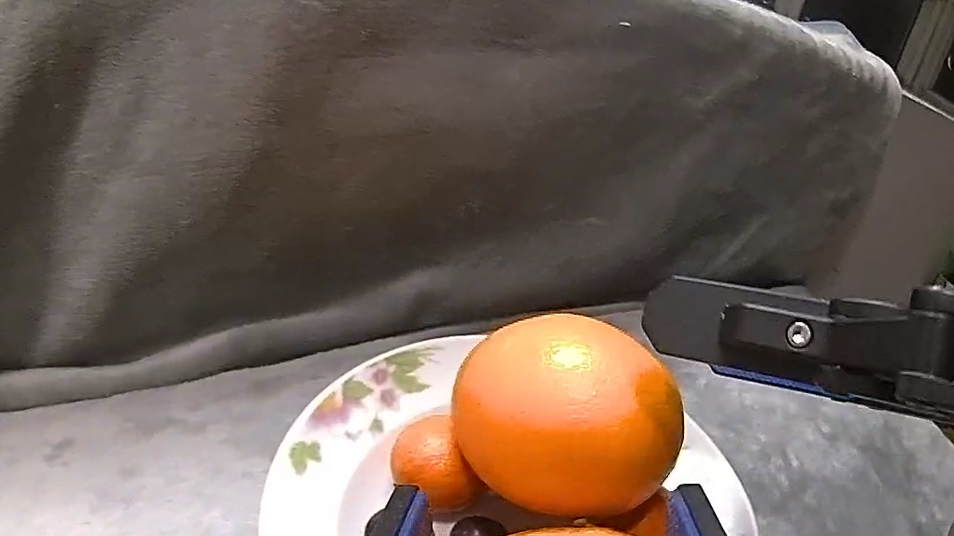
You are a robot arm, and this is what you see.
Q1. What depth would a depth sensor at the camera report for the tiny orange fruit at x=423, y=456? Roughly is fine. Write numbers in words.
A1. nineteen centimetres

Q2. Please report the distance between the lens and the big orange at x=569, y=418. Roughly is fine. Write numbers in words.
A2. sixteen centimetres

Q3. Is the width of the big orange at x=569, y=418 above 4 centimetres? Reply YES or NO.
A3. YES

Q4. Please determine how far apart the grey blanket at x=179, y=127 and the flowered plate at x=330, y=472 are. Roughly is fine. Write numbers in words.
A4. fourteen centimetres

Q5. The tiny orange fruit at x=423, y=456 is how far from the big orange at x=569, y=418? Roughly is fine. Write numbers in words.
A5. six centimetres

